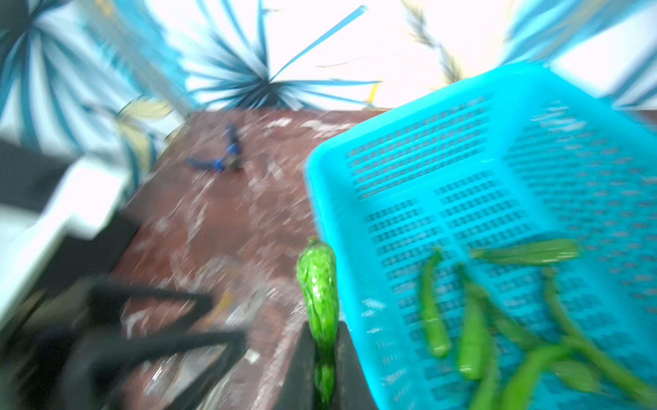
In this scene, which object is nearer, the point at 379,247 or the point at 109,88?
the point at 379,247

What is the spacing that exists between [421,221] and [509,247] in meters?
0.09

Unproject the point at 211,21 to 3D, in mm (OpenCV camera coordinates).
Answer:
(-199, -303, 413)

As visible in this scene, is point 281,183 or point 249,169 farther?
point 249,169

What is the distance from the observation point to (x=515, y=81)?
243mm

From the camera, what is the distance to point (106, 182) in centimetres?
11.5

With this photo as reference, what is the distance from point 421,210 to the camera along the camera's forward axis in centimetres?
30.6

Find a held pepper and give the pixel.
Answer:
(317,284)

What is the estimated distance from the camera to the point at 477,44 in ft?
1.04

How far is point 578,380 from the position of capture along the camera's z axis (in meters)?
0.18

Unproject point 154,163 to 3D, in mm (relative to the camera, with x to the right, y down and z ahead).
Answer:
(-438, -93, 601)

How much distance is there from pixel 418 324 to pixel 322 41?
40.6 centimetres

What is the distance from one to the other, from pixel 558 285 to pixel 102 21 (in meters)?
0.85

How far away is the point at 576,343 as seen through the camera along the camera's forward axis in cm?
19.2

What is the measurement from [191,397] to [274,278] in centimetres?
19.9

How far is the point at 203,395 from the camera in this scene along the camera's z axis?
0.12 metres

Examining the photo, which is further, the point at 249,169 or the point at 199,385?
the point at 249,169

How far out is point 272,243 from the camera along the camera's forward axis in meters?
0.35
